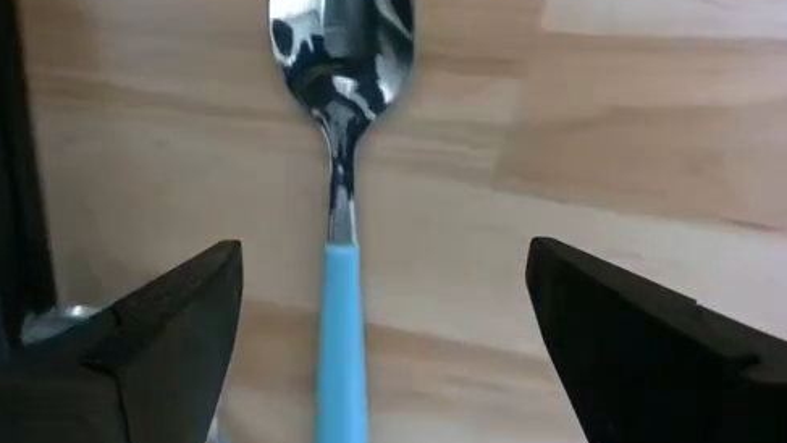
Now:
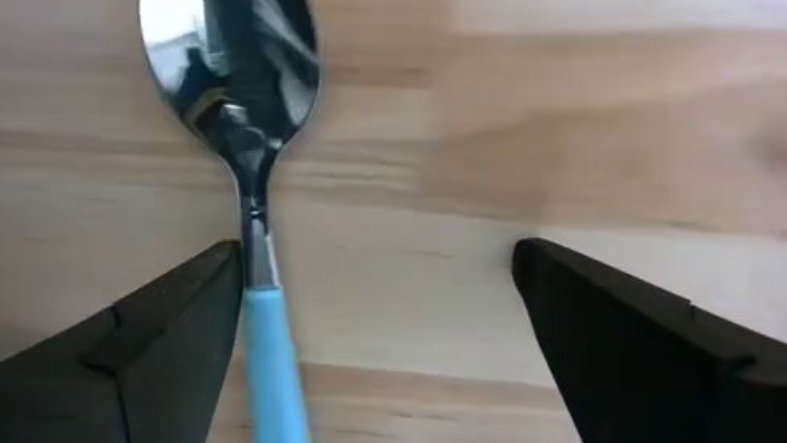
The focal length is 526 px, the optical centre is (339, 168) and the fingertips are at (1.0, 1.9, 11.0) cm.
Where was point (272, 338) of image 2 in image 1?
[343, 295]
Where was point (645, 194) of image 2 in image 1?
[706, 191]
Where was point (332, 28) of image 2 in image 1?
[432, 19]
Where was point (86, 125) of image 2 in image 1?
[213, 90]
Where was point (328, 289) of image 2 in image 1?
[400, 254]
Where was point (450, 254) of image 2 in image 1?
[517, 232]
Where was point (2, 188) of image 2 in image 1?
[135, 141]
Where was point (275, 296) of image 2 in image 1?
[352, 253]
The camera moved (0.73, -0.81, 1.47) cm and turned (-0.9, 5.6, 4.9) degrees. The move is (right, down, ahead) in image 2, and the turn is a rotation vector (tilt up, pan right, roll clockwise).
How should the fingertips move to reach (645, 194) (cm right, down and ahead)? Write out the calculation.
Match in image 1: (706, 191)
Lens distortion: small
With the camera's turn undone = (706, 191) rotated by (0.9, -5.6, -4.9) degrees = (634, 154)
Shift in y = 154 - 194 = -40 px
Pixels from centre = 154 - 168 = -14 px
Depth = (focal length * move down - pixels from centre * move ahead) / shift = (526 * (-0.81) - (-14) * 1.47) / (-40) = (-426.06 - (-20.58)) / (-40) = -405.48 / (-40) = 10.1 cm
Right of the camera = (x - centre x) * depth / focal length = (645 - 339) * 10.1 / 526 = 5.9 cm
Down from the camera = (y - centre y) * depth / focal length = (194 - 168) * 10.1 / 526 = 0.5 cm
Offset = (right, down, depth) - fingertips = (5.9, 0.5, 10.1) - (1.0, 1.9, 11.0) = (4.9, -1.4, -0.9) cm
Is that point where the fingertips would close? maybe
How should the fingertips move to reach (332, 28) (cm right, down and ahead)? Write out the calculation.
Match in image 1: (432, 19)
Lens distortion: small
With the camera's turn undone = (432, 19) rotated by (0.9, -5.6, -4.9) degrees = (367, 7)
Shift in x = 367 - 332 = 35 px
Pixels from centre = 367 - 339 = 28 px
Depth = (focal length * move right - pixels from centre * move ahead) / shift = (526 * 0.73 - 28 * 1.47) / 35 = (383.98 - 41.16) / 35 = 342.82 / 35 = 9.8 cm
Right of the camera = (x - centre x) * depth / focal length = (332 - 339) * 9.8 / 526 = -0.1 cm
Down from the camera = (y - centre y) * depth / focal length = (28 - 168) * 9.8 / 526 = -2.6 cm
Offset = (right, down, depth) - fingertips = (-0.1, -2.6, 9.8) - (1.0, 1.9, 11.0) = (-1.1, -4.5, -1.2) cm
Is that point where the fingertips would close? no
